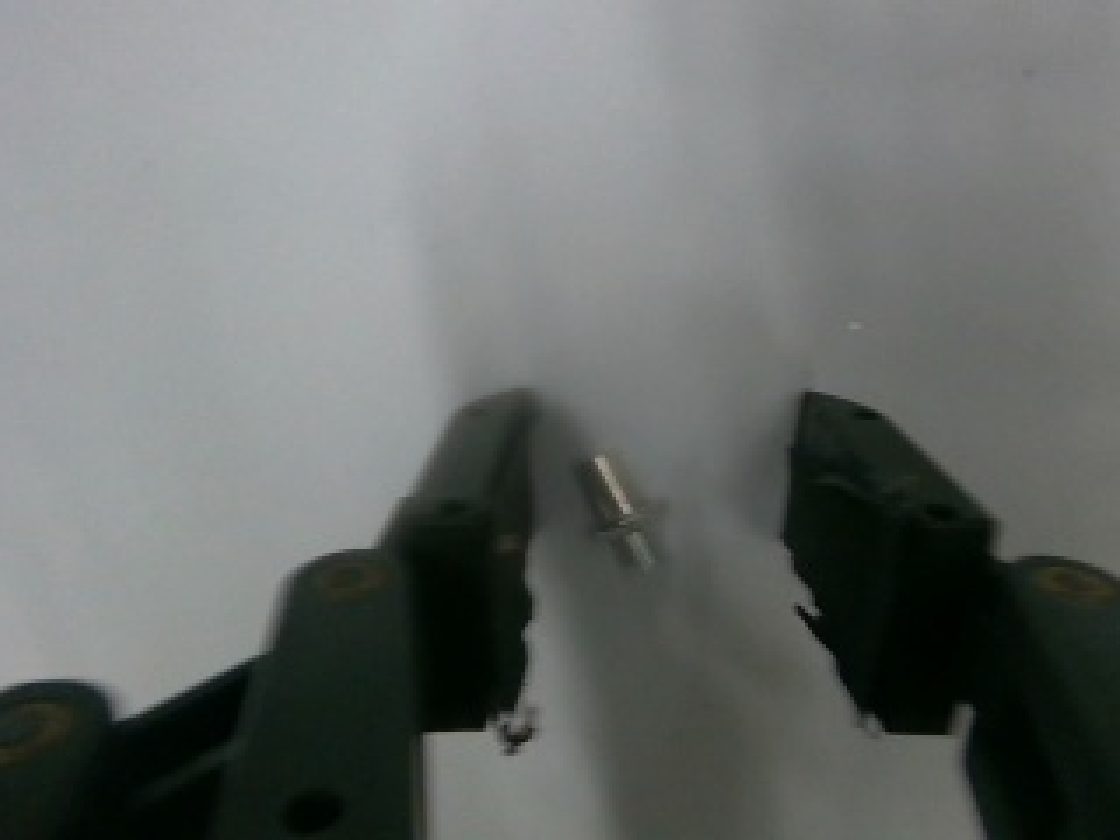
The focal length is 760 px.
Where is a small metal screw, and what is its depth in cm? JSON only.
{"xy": [628, 516], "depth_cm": 11.0}
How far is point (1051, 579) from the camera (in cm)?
6.7
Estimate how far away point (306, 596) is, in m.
0.065
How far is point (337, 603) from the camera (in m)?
0.064
